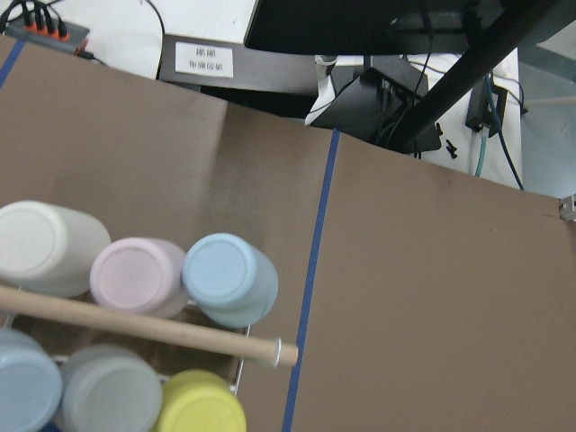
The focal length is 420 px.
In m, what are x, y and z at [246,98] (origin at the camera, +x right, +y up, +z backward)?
(-0.063, 0.170, -0.611)

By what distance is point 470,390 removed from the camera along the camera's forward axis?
1.661ft

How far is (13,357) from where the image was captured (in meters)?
0.26

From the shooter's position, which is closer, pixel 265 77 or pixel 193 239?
pixel 193 239

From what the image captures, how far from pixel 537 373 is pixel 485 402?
0.302ft

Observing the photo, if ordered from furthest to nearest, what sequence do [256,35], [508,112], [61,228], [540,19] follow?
[508,112] → [256,35] → [540,19] → [61,228]

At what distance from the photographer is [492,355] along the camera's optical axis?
1.734 feet

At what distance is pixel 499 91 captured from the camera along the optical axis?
774 mm

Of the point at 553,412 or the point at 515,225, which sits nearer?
the point at 553,412

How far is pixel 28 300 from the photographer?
258 mm

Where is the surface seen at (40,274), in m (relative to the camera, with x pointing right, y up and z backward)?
(-0.167, -0.041, -0.280)

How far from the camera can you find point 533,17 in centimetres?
43.3

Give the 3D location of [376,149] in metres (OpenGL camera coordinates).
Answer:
(0.121, 0.089, -0.573)

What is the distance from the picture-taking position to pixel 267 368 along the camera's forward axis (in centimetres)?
45.2

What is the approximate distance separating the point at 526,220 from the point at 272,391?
1.435ft

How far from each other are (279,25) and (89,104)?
24.2 centimetres

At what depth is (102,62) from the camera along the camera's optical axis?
616 millimetres

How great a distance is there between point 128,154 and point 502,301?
20.20 inches

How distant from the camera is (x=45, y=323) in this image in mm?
406

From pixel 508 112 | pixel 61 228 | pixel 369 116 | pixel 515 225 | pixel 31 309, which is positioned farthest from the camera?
pixel 508 112

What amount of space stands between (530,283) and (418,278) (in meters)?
0.17

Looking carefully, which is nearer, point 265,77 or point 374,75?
point 265,77

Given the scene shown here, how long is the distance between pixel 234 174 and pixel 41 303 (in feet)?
0.94
